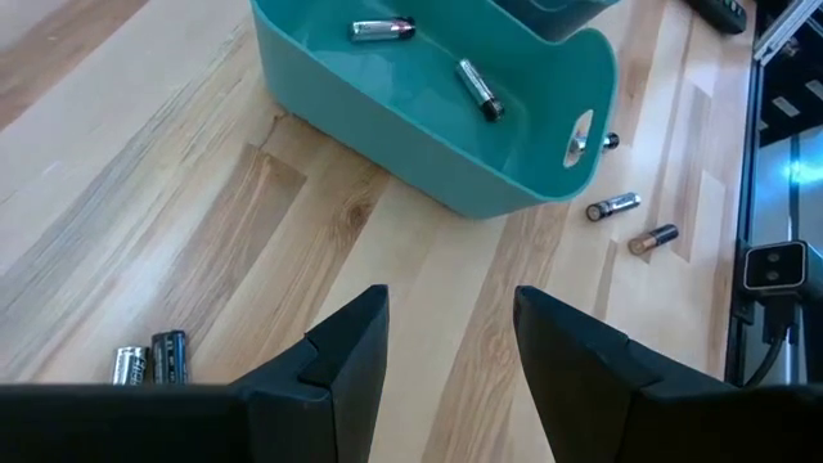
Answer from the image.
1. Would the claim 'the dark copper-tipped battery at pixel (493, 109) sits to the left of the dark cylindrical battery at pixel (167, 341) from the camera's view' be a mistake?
Yes.
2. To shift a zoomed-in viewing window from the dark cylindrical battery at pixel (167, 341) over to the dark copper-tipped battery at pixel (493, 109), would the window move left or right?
Right.
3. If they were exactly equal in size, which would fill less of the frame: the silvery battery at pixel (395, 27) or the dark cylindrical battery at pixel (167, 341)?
The silvery battery.
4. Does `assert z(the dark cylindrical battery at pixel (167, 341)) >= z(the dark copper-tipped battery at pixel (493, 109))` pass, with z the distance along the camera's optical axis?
No.
